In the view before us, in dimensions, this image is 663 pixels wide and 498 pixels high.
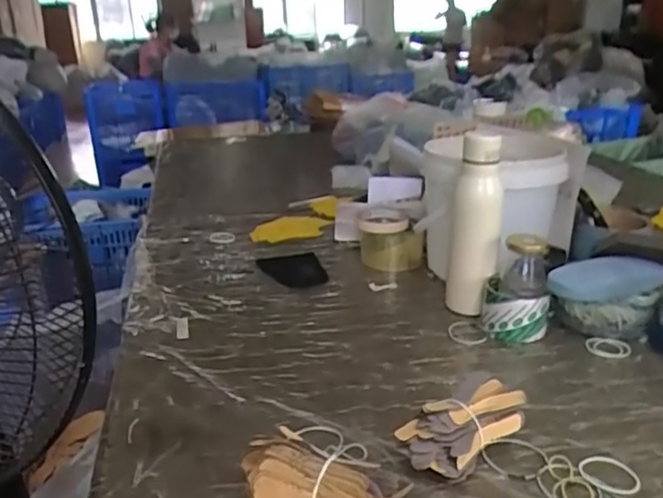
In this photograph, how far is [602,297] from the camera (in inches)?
28.07

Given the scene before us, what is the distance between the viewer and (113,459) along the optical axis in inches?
20.75

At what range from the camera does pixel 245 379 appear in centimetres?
65.0

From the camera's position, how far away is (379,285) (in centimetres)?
89.0

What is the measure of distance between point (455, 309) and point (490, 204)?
0.16 meters

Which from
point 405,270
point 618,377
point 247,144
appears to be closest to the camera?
point 618,377

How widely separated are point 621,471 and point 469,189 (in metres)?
0.38

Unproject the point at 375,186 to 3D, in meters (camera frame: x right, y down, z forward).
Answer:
(0.083, -0.117, 1.099)

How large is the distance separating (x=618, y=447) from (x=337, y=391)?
280 mm

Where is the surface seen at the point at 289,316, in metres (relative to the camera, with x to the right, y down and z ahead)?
(-0.058, 0.092, 0.799)

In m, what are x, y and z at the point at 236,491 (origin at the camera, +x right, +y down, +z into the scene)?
(-0.080, 0.204, 0.494)

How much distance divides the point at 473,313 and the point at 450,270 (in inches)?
2.96

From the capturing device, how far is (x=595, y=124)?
7.114ft

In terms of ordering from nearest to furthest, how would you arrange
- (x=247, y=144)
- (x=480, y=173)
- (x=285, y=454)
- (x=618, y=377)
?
(x=285, y=454) → (x=618, y=377) → (x=480, y=173) → (x=247, y=144)

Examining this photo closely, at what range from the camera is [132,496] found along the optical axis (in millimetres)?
491

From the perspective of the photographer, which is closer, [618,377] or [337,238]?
[618,377]

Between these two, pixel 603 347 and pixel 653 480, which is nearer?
pixel 653 480

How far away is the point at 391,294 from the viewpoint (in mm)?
878

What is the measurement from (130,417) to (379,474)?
0.27 m

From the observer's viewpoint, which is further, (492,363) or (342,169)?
(342,169)

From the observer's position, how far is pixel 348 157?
5.373ft

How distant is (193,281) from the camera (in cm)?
90.6

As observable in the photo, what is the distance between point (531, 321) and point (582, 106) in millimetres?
1769
